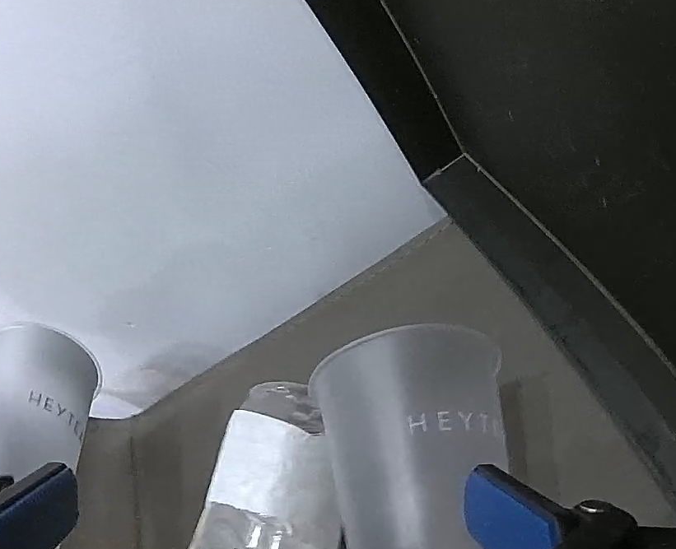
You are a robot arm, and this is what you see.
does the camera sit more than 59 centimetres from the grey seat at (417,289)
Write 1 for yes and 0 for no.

0

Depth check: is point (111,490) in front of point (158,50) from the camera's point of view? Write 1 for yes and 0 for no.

0

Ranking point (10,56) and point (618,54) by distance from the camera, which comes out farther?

point (10,56)

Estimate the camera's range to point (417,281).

~40.4 centimetres

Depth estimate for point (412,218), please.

~47.2 centimetres

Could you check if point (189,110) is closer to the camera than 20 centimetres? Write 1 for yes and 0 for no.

0

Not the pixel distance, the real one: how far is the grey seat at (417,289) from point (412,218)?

~9.1 centimetres

